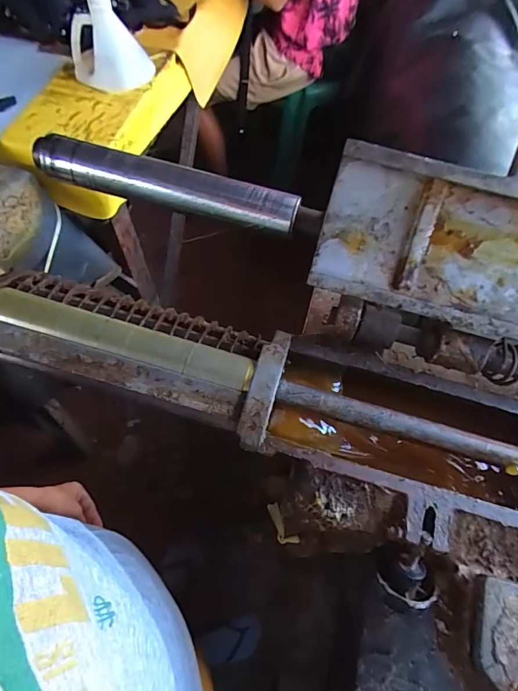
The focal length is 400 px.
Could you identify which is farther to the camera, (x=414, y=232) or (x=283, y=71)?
(x=283, y=71)

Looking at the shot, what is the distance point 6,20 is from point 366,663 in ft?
4.837

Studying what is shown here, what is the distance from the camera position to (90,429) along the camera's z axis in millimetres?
1352

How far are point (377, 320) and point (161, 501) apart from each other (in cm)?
105.0

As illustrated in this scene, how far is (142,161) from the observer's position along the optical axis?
0.368 metres

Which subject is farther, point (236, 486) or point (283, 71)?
point (283, 71)

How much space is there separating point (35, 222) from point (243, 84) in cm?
106.8

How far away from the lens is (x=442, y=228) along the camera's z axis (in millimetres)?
325

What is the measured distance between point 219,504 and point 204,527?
0.078 meters

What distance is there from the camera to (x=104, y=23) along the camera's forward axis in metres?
0.845

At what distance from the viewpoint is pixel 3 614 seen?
0.203 m

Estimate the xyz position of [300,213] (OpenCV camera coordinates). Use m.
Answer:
(0.037, -0.116, 0.357)

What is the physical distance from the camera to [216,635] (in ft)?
3.343

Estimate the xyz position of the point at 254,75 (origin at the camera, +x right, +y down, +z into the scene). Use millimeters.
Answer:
(-14, -953, 1454)

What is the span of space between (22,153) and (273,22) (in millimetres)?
1002

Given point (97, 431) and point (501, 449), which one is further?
point (97, 431)

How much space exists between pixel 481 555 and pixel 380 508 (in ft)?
0.293

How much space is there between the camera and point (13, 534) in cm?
23.6

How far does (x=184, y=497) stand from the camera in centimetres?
118.0

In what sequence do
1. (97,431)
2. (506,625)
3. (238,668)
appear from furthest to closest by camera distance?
1. (97,431)
2. (238,668)
3. (506,625)

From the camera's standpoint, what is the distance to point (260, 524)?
3.774 feet

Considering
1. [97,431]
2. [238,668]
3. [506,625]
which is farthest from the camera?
[97,431]

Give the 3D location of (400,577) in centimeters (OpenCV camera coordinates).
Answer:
(11.8, 19.3, 32.4)
